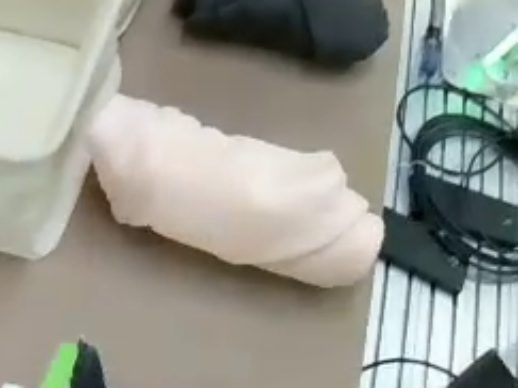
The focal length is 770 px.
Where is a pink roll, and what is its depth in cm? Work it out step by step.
Location: (248, 201)
Edge pixels: (92, 155), (382, 236)
Apparent size = √((382 − 92)² + (236 − 155)²) = 301 px
Physical size ≈ 23.1 cm
Distance = focal length × physical size / apparent size = 770 × 23.1 / 301 = 59.1 cm
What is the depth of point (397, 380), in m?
0.79
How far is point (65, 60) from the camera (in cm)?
66.6
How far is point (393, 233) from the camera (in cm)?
87.2
